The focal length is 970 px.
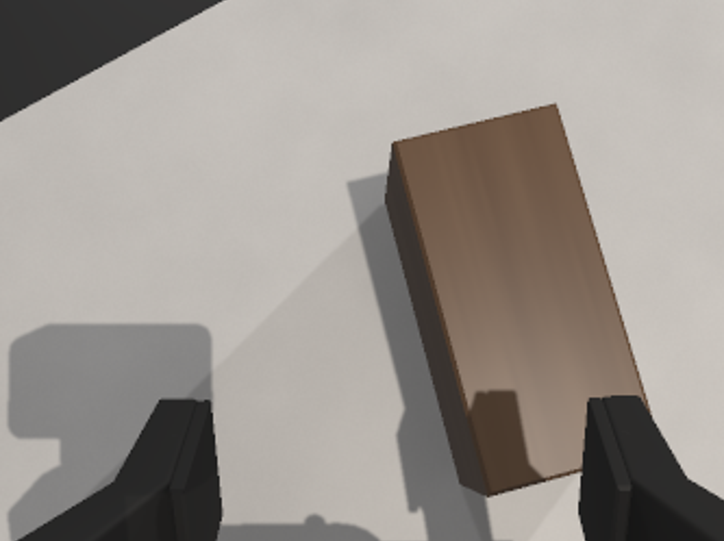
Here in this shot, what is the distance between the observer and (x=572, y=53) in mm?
274

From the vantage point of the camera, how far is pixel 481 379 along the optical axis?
20.3cm

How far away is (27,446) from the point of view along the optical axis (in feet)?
0.836

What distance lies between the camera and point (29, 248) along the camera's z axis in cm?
26.3

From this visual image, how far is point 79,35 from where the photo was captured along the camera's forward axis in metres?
0.275

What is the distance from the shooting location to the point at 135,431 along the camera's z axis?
25.6 centimetres

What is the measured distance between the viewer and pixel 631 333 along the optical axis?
0.261 metres
